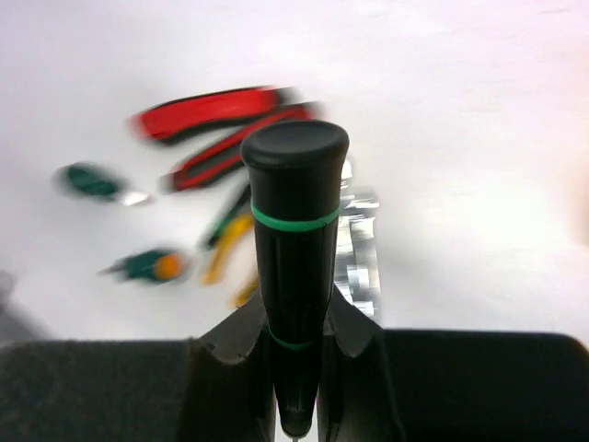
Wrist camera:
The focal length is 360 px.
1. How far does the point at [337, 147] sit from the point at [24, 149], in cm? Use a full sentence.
Taking depth into account, the point at [24, 149] and the point at [337, 147] are 49.8 centimetres apart.
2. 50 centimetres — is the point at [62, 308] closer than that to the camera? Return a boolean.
true
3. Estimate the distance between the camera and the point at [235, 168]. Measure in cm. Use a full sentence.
In this image, the depth of the point at [235, 168] is roughly 33.2 centimetres.
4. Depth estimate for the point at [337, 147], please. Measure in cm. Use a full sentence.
From the lens, the point at [337, 147] is about 5.5 centimetres away.
